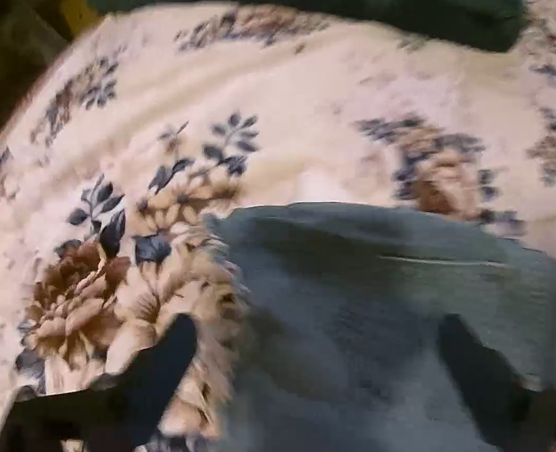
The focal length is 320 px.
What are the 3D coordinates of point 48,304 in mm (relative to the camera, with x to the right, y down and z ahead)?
(-248, 82, 269)

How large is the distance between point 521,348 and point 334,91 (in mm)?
333

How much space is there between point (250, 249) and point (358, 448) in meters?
0.155

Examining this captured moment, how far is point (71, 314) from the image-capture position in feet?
0.870

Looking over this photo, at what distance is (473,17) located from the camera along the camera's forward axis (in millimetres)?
357

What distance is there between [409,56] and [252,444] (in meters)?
0.483

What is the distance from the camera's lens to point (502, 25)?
35.1 cm

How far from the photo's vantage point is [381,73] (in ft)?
1.205

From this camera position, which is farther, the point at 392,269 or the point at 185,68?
the point at 185,68

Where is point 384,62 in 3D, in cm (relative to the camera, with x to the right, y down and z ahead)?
(14.0, -22.4, 37.6)

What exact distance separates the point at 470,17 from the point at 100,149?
1.860 feet

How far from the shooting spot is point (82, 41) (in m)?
0.477

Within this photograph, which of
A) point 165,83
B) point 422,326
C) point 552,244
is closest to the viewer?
point 422,326

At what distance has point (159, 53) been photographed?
39.5 cm

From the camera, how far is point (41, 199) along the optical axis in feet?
1.042

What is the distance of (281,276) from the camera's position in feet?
0.660

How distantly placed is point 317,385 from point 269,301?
0.063 m

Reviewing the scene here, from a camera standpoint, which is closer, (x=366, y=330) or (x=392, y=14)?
(x=366, y=330)

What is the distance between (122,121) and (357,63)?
31.0 cm

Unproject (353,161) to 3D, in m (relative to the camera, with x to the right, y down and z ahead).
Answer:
(0.076, -0.066, 0.317)

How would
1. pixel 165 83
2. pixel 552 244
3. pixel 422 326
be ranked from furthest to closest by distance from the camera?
1. pixel 165 83
2. pixel 552 244
3. pixel 422 326

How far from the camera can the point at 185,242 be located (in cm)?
28.9

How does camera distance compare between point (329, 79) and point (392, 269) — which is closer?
point (392, 269)
